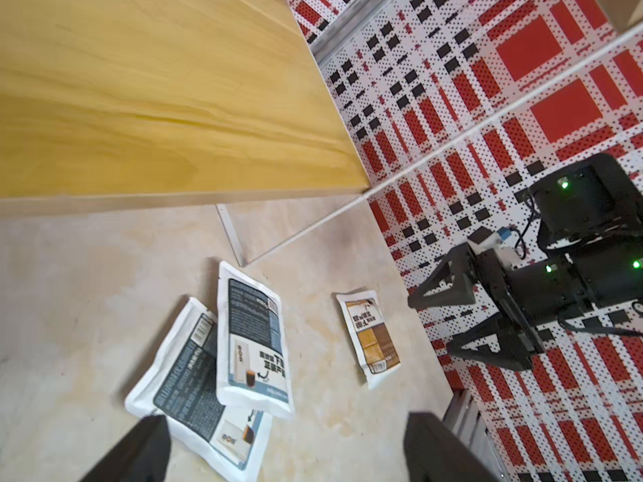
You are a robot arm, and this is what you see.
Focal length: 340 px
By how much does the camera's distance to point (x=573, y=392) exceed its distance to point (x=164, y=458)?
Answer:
52.2 cm
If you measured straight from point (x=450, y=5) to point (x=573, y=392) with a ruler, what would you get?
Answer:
66.5 cm
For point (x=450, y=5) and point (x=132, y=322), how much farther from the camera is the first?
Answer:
39.9 cm
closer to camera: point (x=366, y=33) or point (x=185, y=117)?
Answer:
Point (x=185, y=117)
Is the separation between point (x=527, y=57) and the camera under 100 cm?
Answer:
Yes
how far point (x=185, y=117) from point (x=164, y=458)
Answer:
12.0 cm
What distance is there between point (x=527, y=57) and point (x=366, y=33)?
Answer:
30.3 cm
